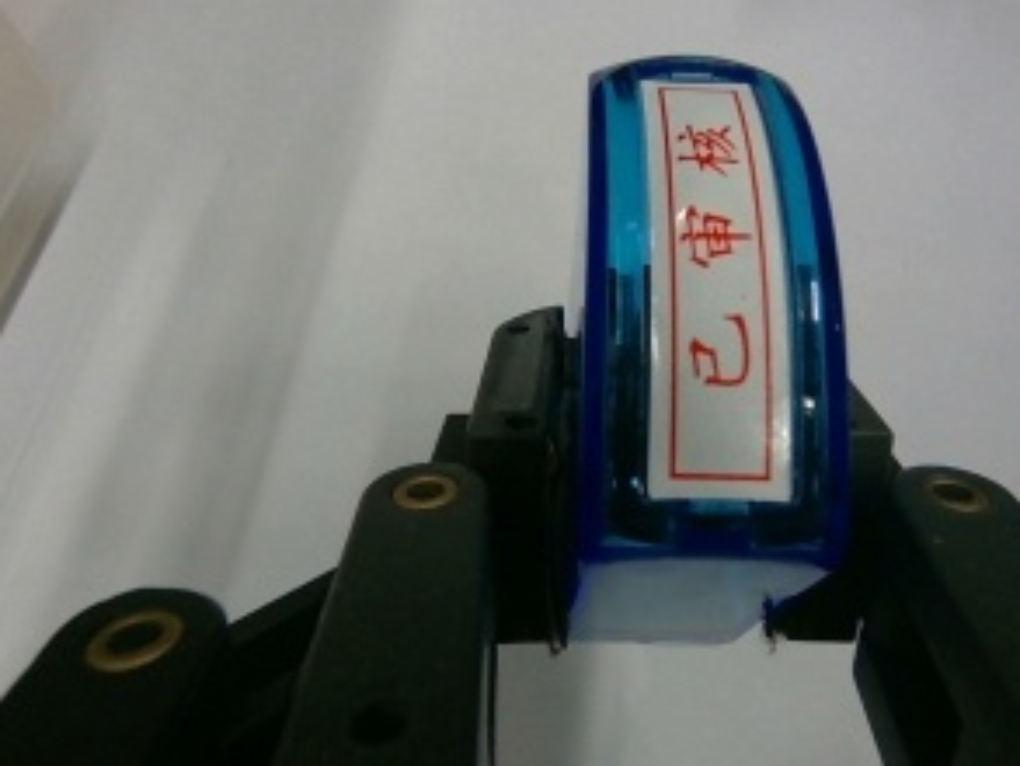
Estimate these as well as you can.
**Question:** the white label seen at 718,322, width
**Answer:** 0.5in.

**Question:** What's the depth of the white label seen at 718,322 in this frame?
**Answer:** 2.9in.

